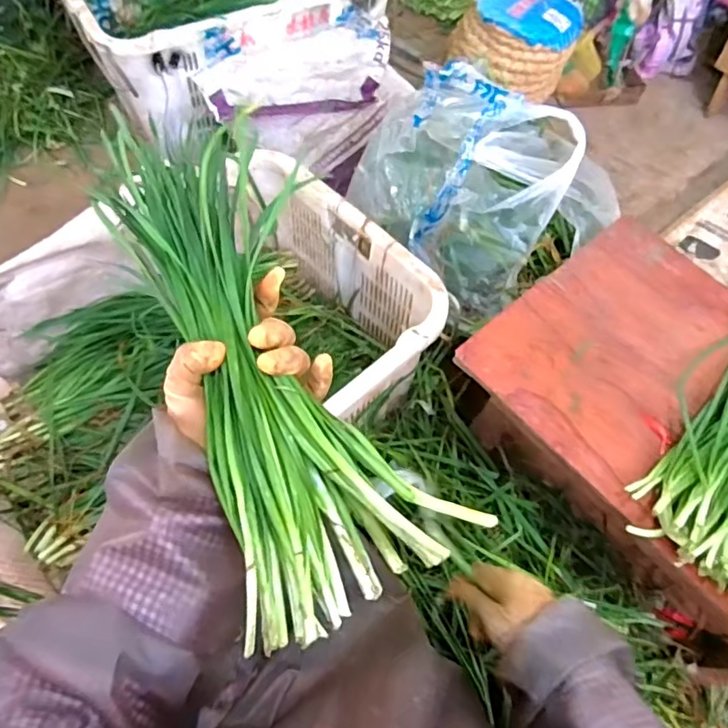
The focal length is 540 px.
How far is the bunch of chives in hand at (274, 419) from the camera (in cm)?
40.2
